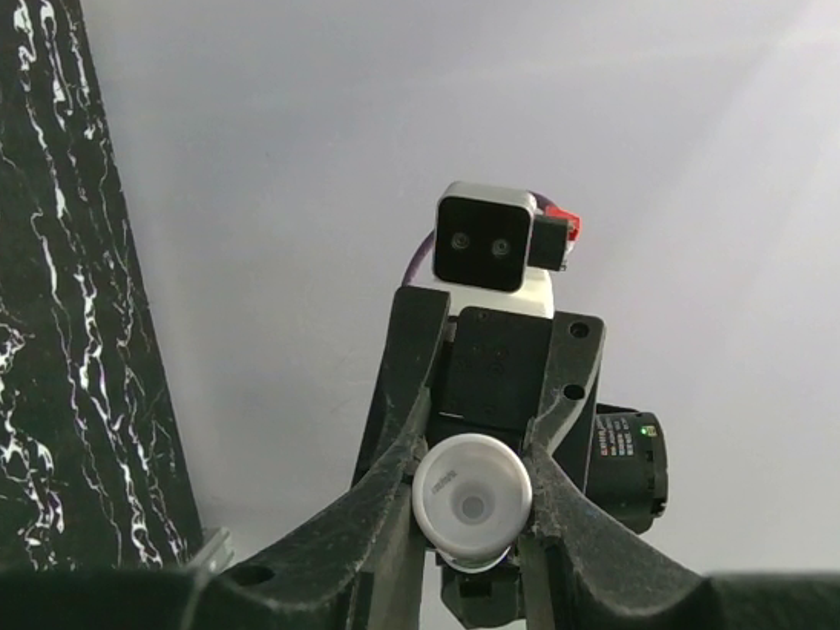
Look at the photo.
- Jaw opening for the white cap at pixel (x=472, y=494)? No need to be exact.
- 2 cm
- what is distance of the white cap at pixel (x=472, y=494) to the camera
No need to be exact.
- 12 cm
